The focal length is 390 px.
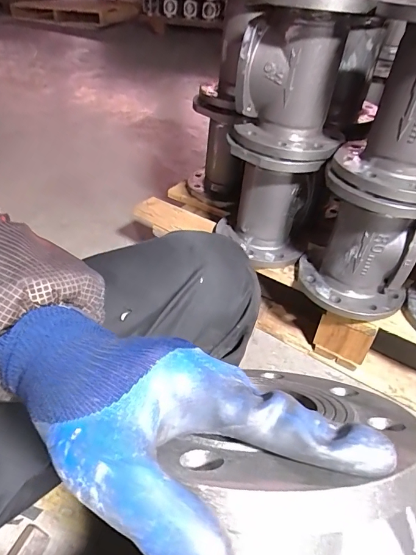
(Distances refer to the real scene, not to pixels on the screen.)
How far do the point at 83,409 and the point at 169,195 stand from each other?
2.812 feet

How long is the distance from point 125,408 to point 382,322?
621 mm

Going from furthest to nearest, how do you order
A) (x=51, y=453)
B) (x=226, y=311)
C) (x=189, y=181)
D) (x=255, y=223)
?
(x=189, y=181)
(x=255, y=223)
(x=226, y=311)
(x=51, y=453)

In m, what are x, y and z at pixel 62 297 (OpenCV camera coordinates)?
(-0.087, 0.012, 0.229)

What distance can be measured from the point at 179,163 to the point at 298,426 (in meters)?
1.38

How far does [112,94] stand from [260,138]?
5.551 feet

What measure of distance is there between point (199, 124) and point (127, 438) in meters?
1.78

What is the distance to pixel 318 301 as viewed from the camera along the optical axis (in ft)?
2.24

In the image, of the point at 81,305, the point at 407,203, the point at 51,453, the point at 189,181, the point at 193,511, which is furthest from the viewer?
the point at 189,181

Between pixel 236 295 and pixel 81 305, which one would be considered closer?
pixel 81 305

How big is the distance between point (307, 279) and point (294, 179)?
18.4 centimetres

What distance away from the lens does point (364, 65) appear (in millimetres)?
697

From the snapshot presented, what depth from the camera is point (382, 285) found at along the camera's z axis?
0.68 meters

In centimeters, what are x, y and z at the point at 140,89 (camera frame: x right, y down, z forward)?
(-35.6, -99.4, 199.8)

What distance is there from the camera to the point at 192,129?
175.1cm

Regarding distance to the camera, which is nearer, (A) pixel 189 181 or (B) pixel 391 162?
(B) pixel 391 162

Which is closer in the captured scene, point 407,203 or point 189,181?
point 407,203

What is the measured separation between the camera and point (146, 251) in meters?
0.31

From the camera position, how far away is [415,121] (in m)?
0.51

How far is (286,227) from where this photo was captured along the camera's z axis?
2.451ft

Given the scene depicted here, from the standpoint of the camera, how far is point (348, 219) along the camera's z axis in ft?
2.06

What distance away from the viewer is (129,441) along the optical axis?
0.16 m

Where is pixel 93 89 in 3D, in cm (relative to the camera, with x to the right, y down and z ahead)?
(-61.6, -100.8, 201.9)
